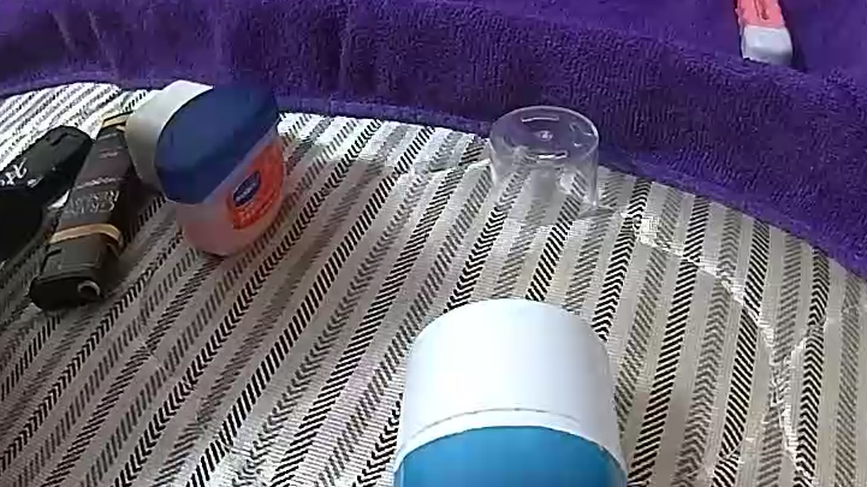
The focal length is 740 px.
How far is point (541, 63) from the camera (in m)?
0.175
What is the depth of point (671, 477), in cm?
13.4
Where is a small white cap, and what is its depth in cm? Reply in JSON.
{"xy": [499, 360], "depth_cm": 10.6}
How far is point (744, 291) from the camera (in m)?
0.163
